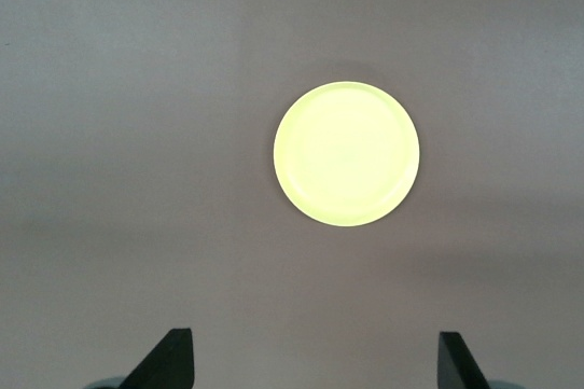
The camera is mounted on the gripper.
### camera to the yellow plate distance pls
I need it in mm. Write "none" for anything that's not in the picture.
Roughly 543 millimeters.

